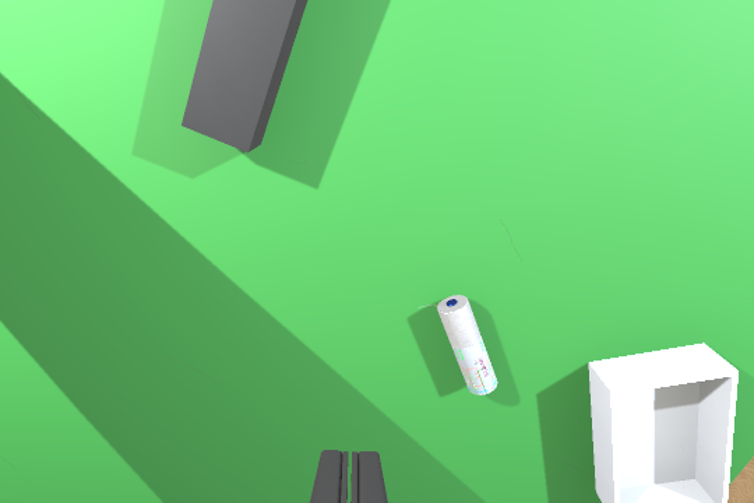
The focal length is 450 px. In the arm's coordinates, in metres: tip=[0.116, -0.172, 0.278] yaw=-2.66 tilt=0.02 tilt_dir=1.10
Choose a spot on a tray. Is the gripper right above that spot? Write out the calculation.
Tray: pixel (663, 426)
Spot straight below the gripper: (359, 249)
Error right in the image ≈ 0.231 m
Error up in the image ≈ -0.133 m
Image right, in the arm's axes = (cos(yaw), sin(yaw)) = (cos(-2.66), sin(-2.66)) = (-0.886, -0.463)
Image up, in the arm's axes = (-sin(yaw), cos(yaw)) = (0.463, -0.886)
Move = error right × image right + error up × image up = 0.231 × (-0.886, -0.463) + (-0.133) × (0.463, -0.886) = (-0.266, 0.011) m
Target = tip + move = (0.116, -0.172) + (-0.266, 0.011) = (-0.150, -0.161) m
Length of the move = √((-0.266)² + 0.011²) = 0.266 m
Lined up (within 0.02 m)? 0.266 ≥ 0.02, so no
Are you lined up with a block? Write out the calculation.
Block: pixel (242, 69)
Spot straight below the gripper: (359, 249)
Error right in the image ≈ -0.062 m
Error up in the image ≈ 0.109 m
Image right, in the arm's axes = (cos(yaw), sin(yaw)) = (cos(-2.66), sin(-2.66)) = (-0.886, -0.463)
Image up, in the arm's axes = (-sin(yaw), cos(yaw)) = (0.463, -0.886)
Move = error right × image right + error up × image up = -0.062 × (-0.886, -0.463) + 0.109 × (0.463, -0.886) = (0.105, -0.068) m
Target = tip + move = (0.116, -0.172) + (0.105, -0.068) = (0.221, -0.240) m
Length of the move = √(0.105² + (-0.068)²) = 0.125 m
Lined up (within 0.02 m)? 0.125 ≥ 0.02, so no
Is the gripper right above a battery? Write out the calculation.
Battery: pixel (467, 344)
Spot straight below the gripper: (359, 249)
Error right in the image ≈ 0.072 m
Error up in the image ≈ -0.056 m
Image right, in the arm's axes = (cos(yaw), sin(yaw)) = (cos(-2.66), sin(-2.66)) = (-0.886, -0.463)
Image up, in the arm's axes = (-sin(yaw), cos(yaw)) = (0.463, -0.886)
Move = error right × image right + error up × image up = 0.072 × (-0.886, -0.463) + (-0.056) × (0.463, -0.886) = (-0.090, 0.016) m
Target = tip + move = (0.116, -0.172) + (-0.090, 0.016) = (0.026, -0.156) m
Length of the move = √((-0.090)² + 0.016²) = 0.091 m
Lined up (within 0.02 m)? 0.091 ≥ 0.02, so no
